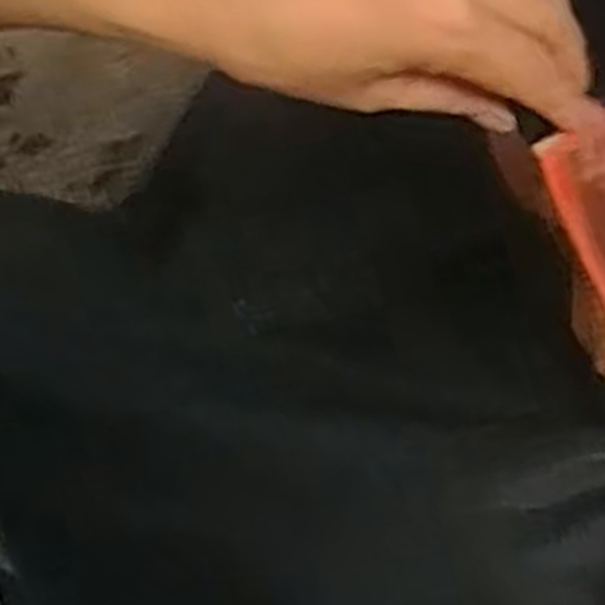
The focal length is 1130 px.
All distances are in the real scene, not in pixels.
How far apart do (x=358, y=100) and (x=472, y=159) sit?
0.604 m

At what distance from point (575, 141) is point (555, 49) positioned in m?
0.044

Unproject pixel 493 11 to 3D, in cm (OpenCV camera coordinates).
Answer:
(5.6, -8.5, 32.8)

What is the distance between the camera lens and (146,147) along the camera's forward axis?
1593 millimetres

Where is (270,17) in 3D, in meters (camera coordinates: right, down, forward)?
(-0.009, -0.083, 0.324)

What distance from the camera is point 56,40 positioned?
1.671 m

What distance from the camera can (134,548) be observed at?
56.4 centimetres

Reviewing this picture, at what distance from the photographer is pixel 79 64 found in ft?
5.462

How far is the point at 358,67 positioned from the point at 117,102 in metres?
1.391

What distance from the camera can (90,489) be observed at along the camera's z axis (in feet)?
1.850

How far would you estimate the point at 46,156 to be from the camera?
1596 millimetres

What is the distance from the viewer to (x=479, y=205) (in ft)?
2.935

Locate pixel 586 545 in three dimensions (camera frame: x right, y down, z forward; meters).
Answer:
(0.109, 0.093, 0.453)

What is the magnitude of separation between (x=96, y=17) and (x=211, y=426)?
25.4cm

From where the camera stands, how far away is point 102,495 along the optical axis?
56.3 cm

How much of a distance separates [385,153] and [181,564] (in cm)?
51.9

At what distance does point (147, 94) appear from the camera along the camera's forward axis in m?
1.674
